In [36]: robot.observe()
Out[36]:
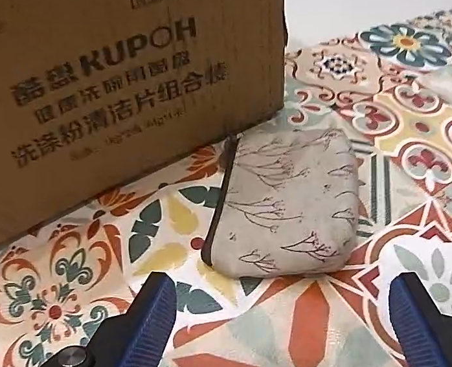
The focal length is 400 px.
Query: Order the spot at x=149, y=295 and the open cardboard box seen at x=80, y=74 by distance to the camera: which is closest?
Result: The spot at x=149, y=295, I think.
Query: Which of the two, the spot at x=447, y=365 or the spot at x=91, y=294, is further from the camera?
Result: The spot at x=91, y=294 is the more distant one.
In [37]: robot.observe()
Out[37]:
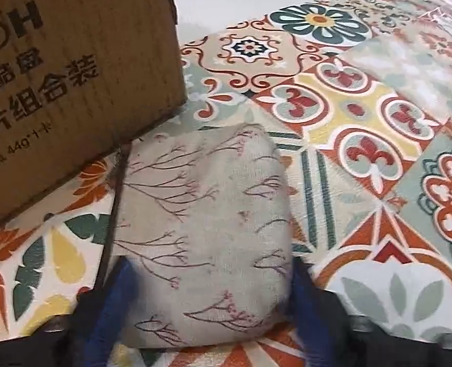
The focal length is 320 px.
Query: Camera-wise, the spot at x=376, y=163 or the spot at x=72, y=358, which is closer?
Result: Pretty sure it's the spot at x=72, y=358.
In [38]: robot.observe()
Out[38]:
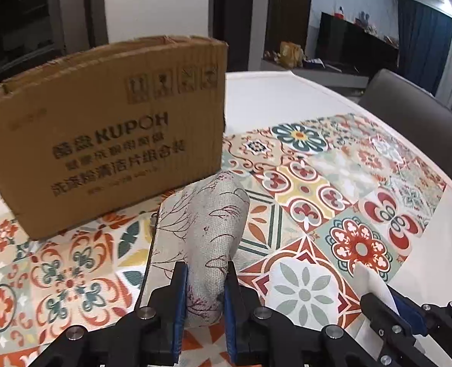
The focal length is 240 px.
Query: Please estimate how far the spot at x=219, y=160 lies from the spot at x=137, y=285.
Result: I get 159 millimetres.
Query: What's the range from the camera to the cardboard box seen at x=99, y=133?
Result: About 167 millimetres from the camera.
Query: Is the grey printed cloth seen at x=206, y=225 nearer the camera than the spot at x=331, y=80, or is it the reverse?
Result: Closer: the grey printed cloth seen at x=206, y=225
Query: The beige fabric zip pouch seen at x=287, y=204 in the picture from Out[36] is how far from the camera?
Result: It's 211 millimetres away.
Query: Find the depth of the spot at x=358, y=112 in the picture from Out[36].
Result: 282 millimetres, roughly.
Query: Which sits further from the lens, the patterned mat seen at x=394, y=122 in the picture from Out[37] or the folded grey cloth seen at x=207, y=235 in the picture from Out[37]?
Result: Looks like the patterned mat.
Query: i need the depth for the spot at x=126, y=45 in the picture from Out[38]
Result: Its depth is about 249 millimetres.
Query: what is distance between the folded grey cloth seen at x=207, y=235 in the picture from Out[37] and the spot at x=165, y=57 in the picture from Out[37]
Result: I'd say 93 millimetres.
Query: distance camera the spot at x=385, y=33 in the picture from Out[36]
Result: It's about 364 millimetres away.
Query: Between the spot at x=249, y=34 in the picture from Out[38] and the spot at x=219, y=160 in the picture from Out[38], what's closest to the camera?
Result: The spot at x=219, y=160 in the picture from Out[38], it seems.
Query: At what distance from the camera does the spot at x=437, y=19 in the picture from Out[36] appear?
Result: I'd say 389 millimetres.
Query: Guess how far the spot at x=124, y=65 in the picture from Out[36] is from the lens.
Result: Estimated at 198 millimetres.
